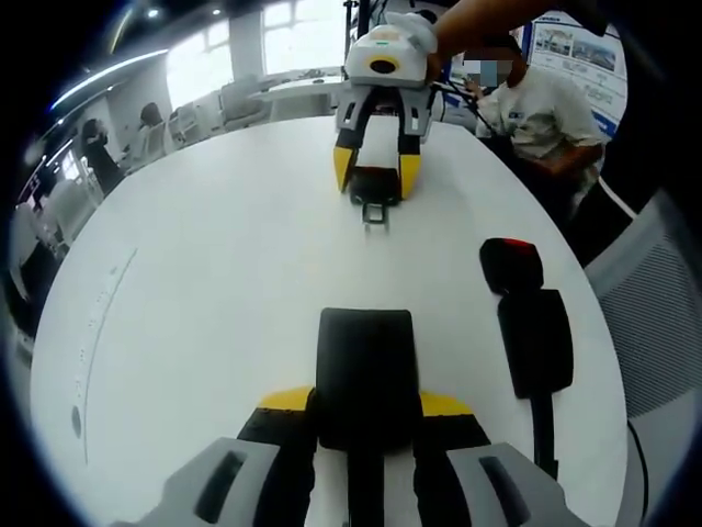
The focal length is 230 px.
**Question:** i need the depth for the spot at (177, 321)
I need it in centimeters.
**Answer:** 14.8

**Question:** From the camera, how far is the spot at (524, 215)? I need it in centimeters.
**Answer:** 24.1

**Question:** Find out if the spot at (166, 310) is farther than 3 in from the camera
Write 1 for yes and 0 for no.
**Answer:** 1

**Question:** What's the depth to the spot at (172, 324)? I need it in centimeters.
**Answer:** 14.6

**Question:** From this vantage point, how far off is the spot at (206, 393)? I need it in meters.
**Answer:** 0.119

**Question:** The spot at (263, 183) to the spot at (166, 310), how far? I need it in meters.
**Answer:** 0.196

